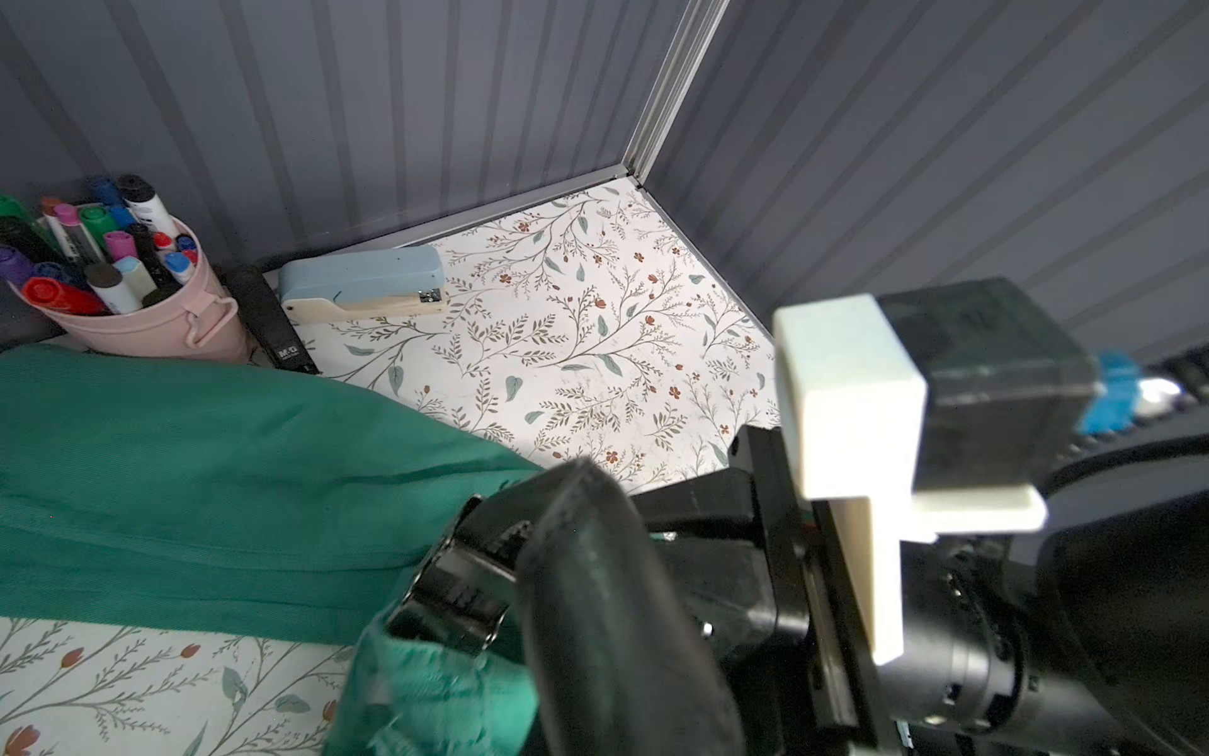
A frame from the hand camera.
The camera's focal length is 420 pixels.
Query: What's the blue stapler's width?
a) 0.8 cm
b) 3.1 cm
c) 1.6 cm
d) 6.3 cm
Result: d)
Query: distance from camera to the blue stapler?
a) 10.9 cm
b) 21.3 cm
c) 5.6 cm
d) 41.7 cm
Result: d)
